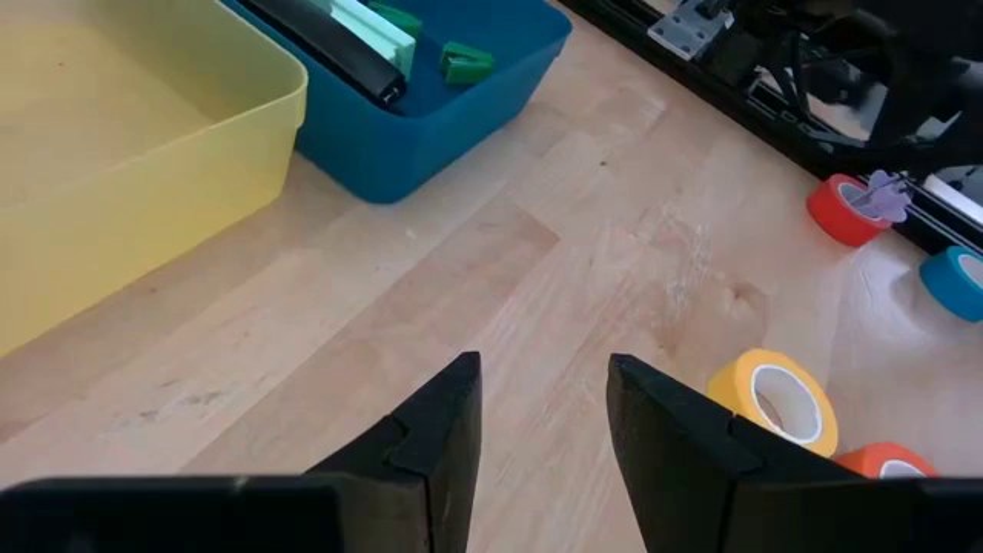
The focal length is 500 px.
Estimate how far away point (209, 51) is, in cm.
24.0
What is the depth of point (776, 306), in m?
0.336
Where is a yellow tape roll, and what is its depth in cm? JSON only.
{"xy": [762, 375], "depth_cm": 26.4}
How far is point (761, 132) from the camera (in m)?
0.470
